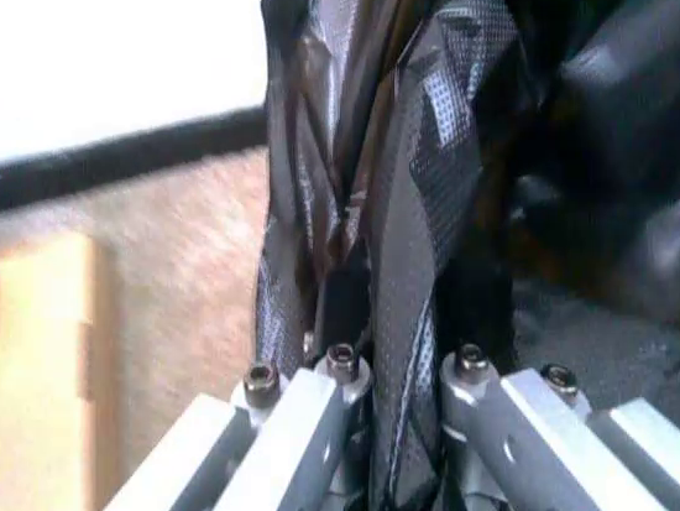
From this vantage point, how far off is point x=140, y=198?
43.6 cm or so.
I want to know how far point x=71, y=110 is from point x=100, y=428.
That's roughly 21.7 cm.
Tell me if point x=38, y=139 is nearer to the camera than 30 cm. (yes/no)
No.
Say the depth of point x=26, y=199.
Close to 41.5 cm.
